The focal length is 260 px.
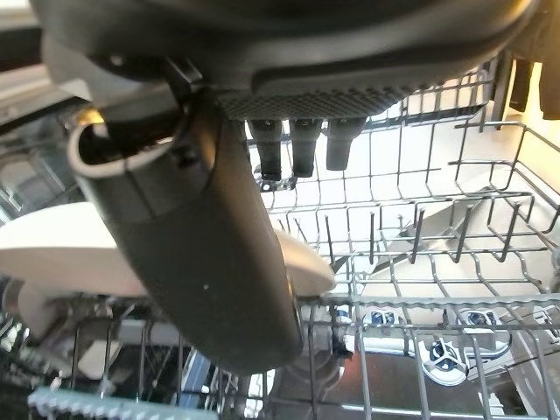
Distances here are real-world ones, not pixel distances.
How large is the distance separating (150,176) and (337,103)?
52mm

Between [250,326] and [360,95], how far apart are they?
75 millimetres

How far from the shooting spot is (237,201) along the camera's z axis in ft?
0.203

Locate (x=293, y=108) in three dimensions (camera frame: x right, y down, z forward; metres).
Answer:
(0.004, -0.032, 0.076)

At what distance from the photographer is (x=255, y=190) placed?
2.91 inches

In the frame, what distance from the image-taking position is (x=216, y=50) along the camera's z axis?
46 millimetres

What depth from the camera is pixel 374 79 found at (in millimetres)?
61

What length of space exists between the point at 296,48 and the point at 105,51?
0.107 ft

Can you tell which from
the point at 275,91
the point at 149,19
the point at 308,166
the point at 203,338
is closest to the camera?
the point at 149,19

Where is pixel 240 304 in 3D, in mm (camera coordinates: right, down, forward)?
(-12, 25, 77)

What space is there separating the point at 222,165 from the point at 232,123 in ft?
0.045

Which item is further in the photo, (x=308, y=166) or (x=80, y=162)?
(x=308, y=166)

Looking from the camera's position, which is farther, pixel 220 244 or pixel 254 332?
pixel 254 332

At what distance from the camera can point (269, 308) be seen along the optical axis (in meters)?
0.085

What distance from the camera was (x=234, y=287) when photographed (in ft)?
0.235

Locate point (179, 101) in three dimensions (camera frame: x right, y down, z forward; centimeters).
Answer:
(-1.8, -2.1, 4.8)

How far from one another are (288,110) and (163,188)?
46 mm

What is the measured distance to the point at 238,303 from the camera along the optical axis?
7.7cm

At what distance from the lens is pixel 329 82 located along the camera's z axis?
2.46 inches

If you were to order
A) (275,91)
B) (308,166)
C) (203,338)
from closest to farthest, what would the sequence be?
(275,91) < (203,338) < (308,166)

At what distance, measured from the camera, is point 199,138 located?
1.92 inches

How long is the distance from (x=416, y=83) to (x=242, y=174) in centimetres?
4.6
